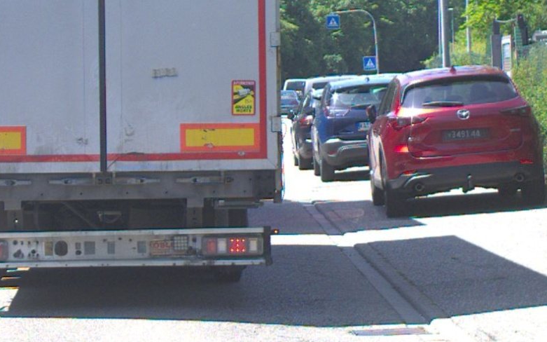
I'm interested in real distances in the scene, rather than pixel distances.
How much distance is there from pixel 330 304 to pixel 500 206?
10.7m

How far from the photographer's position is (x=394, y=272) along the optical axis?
21.1 meters

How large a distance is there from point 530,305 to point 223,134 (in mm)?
2535

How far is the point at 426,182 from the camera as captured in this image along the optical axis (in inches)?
1074

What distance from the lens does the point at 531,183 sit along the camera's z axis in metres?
27.6

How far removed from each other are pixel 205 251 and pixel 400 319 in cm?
145

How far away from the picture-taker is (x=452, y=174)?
27.1 m

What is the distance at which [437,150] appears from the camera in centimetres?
2712

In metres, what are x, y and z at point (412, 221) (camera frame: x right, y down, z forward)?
(1.56, 0.57, 27.18)

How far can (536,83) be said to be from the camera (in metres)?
32.7

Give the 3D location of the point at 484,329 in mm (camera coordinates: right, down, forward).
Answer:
(1393, 1038, 15964)

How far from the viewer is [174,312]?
17.3 m

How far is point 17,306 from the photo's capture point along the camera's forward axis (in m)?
17.6

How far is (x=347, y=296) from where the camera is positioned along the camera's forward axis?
18.6m

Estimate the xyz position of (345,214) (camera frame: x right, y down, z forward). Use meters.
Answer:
(0.90, 0.53, 29.88)
